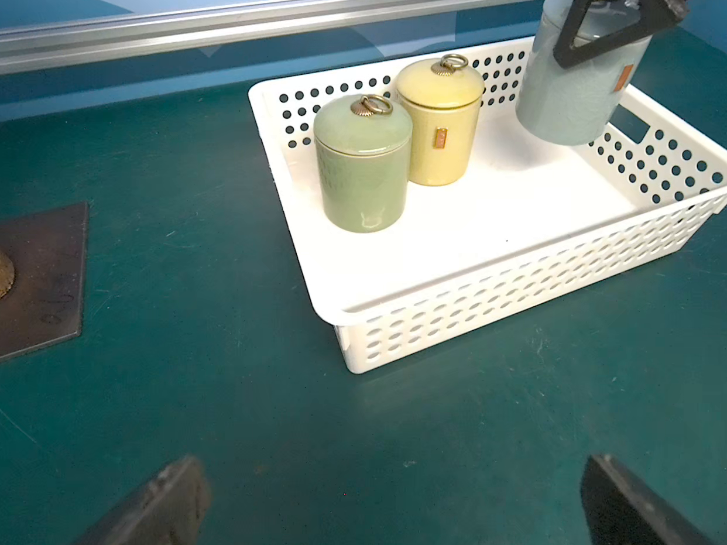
[request] Give the fingertip-relative position of the pale blue tea canister at (571, 96), gripper frame. Reply in plain English.
[reply] 13.2 centimetres to the right, 4.5 centimetres up and 24.8 centimetres forward.
[request] Along the hand's own axes, what displacement gets it to the yellow canister at (441, 126)? Reply in plain English.
[reply] 4.0 centimetres to the right, 1.6 centimetres up and 28.5 centimetres forward, gripper frame.
[request] How far is the fingertip position from the green canister at (364, 164)? Reply in plain English.
[reply] Approximately 22.9 centimetres.
[request] How far ahead along the tool axis is the white perforated basket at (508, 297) from the TCP? Reply in plain English.
[reply] Something like 16.5 centimetres.
